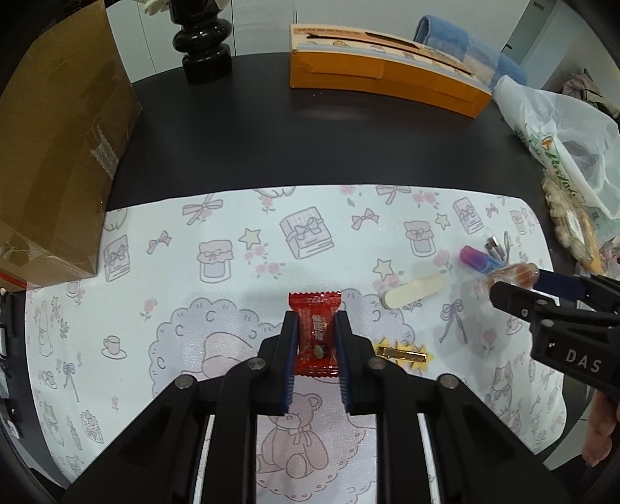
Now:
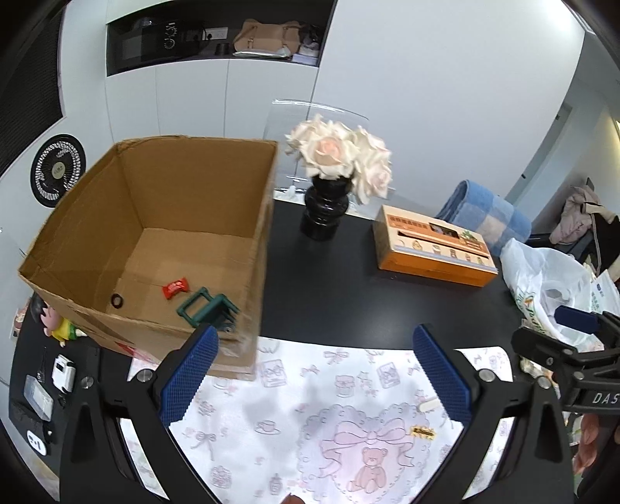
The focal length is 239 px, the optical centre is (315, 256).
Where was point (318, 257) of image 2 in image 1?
[200, 97]
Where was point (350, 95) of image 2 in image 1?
out of view
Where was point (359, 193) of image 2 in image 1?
out of view
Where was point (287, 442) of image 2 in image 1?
[136, 373]
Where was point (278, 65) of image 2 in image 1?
out of view
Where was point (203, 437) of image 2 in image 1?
[66, 370]
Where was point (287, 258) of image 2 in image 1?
[160, 113]
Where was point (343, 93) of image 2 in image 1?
out of view
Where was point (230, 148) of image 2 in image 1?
out of view
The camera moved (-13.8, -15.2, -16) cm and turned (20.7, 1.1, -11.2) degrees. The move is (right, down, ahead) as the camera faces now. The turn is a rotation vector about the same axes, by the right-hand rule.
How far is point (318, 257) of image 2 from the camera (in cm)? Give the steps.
In image 1: (200, 97)
Lens distortion: too large to triangulate
Estimated depth ≈ 48.1 cm
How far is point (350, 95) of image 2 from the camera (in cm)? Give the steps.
In image 1: out of view, so can't triangulate
Estimated depth ≈ 92.3 cm
